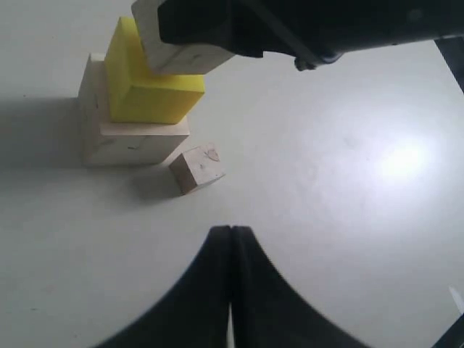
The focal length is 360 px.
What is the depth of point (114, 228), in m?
0.351
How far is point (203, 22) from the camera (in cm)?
19.5
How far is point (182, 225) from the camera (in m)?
0.386
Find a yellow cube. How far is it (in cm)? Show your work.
Pixel: (143, 97)
Opposite edges: (106, 56), (182, 118)
Apparent span = √((182 − 106)² + (118 − 56)²) = 98 px
Physical span ≈ 8.1 cm
Distance from the camera = focal length × physical span / apparent span = 360 × 8.1 / 98 = 29.8 cm
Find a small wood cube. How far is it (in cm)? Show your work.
Pixel: (197, 167)
Opposite edges: (174, 177), (219, 159)
Apparent span = √((219 − 174)² + (177 − 159)²) = 48 px
Physical span ≈ 5.3 cm
Distance from the camera = focal length × physical span / apparent span = 360 × 5.3 / 48 = 39.8 cm
